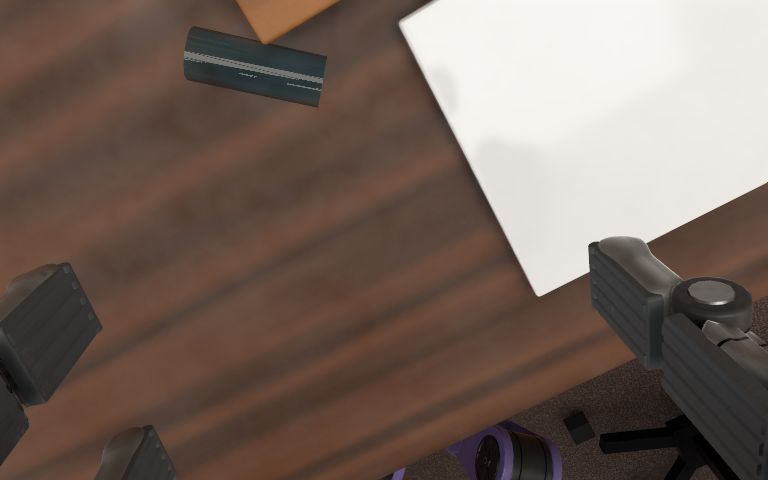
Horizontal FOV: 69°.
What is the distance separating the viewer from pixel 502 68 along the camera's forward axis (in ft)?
0.811

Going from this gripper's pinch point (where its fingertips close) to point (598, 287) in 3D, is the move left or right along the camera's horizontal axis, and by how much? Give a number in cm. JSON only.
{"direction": "right", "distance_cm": 6.4}

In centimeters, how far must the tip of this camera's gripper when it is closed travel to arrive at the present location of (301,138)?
13.6

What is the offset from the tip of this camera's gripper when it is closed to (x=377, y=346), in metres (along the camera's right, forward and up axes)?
(0.004, 0.164, -0.037)

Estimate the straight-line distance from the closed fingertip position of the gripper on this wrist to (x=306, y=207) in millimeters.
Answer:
135

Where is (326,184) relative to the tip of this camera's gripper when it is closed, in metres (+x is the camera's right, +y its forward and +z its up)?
(-0.021, 0.121, 0.051)

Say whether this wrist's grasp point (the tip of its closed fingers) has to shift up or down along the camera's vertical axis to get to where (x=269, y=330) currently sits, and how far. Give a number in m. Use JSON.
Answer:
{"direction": "down", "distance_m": 0.026}

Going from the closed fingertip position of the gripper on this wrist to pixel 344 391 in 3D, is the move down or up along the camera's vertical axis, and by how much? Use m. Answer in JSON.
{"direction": "down", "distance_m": 0.066}

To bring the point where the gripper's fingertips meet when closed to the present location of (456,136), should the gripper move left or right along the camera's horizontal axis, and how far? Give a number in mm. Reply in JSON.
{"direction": "right", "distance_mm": 41}

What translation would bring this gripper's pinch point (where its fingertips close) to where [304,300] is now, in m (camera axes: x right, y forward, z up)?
(-0.036, 0.148, -0.009)

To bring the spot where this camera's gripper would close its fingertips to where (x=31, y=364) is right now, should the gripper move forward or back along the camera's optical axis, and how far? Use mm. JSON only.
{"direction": "back", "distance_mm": 35}

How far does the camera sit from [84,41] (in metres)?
0.238

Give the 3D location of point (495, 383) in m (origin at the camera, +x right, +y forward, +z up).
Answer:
(0.067, 0.334, -0.086)

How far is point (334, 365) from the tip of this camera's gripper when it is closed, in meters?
0.175

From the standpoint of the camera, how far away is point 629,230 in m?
0.286

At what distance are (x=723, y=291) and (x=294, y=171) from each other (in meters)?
0.197

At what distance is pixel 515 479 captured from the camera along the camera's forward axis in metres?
0.721

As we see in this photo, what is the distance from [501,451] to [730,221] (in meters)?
0.521

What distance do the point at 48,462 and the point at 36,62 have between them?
9.23 inches

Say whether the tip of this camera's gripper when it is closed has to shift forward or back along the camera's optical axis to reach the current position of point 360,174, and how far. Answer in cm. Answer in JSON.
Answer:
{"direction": "forward", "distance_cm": 12.1}
